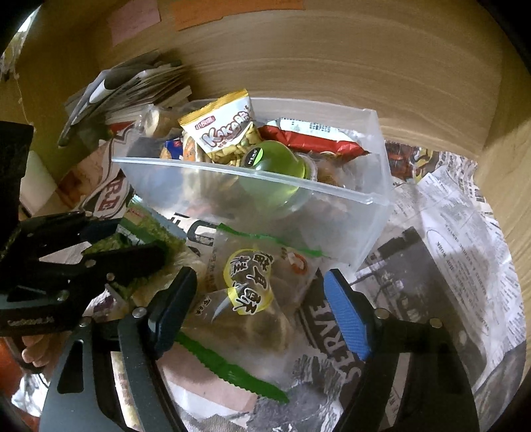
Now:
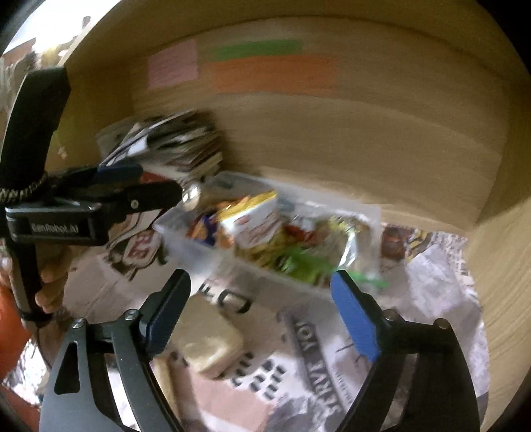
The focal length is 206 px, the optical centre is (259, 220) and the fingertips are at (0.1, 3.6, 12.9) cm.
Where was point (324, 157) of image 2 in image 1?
[302, 70]
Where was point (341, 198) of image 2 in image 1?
[329, 105]
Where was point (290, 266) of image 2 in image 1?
[264, 160]
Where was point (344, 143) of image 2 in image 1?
[324, 53]
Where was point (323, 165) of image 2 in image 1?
[303, 78]
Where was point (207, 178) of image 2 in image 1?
[174, 108]
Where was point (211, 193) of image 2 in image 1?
[174, 116]
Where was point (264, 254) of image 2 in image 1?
[234, 159]
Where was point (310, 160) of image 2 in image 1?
[287, 75]
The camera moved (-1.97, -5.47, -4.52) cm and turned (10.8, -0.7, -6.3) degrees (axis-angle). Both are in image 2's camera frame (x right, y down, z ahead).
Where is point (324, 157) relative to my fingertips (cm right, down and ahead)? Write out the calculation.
In image 1: (302, 70)
Lens distortion: too large to triangulate
Depth ~ 30.7 cm
Right of the camera ~ 10.3 cm
Down from the camera ~ -10.1 cm
Offset = (right, down, depth) - fingertips = (10.3, -10.1, 30.7) - (0.1, 3.6, 12.9) = (10.2, -13.7, 17.8) cm
Between the fingers? no
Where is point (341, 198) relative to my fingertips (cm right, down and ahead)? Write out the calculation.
In image 1: (329, 105)
Lens distortion: too large to triangulate
Depth ~ 33.5 cm
Right of the camera ~ 14.2 cm
Down from the camera ~ -3.7 cm
Offset = (right, down, depth) - fingertips = (14.2, -3.7, 33.5) - (0.1, 3.6, 12.9) = (14.1, -7.3, 20.6) cm
Between the fingers? no
